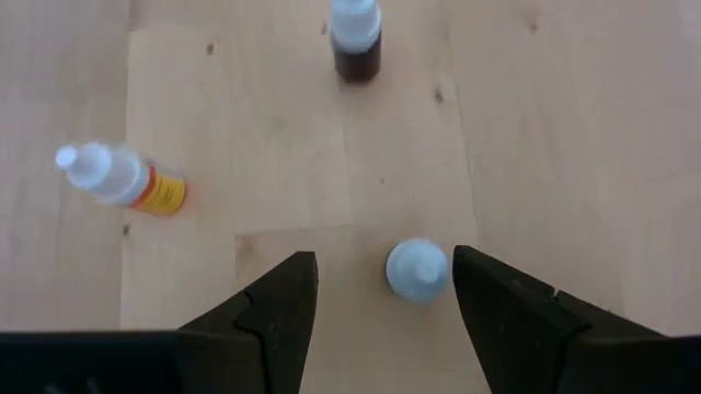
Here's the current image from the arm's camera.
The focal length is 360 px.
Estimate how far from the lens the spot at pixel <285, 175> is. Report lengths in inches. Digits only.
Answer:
5.0
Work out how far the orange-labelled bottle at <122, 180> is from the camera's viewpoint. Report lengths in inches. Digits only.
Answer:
4.1
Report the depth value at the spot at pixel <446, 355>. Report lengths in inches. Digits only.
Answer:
4.3
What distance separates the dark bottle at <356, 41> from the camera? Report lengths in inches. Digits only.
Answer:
4.6
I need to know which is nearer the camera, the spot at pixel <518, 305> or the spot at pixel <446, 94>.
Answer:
spot at pixel <518, 305>
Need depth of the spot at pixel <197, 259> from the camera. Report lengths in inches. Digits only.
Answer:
4.8
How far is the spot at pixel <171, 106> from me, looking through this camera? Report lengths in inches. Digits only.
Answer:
5.3
